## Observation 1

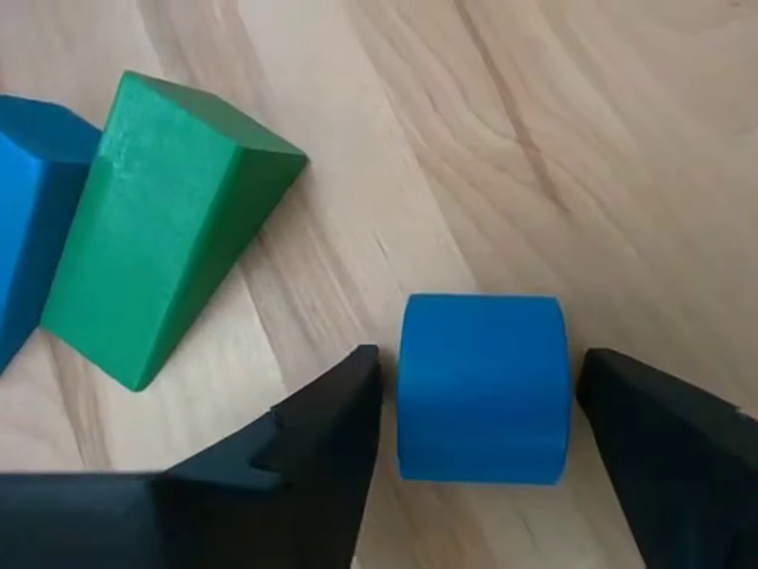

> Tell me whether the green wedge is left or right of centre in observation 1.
Left
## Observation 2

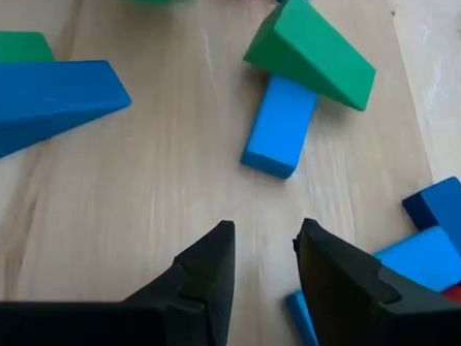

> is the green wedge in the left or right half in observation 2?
Right
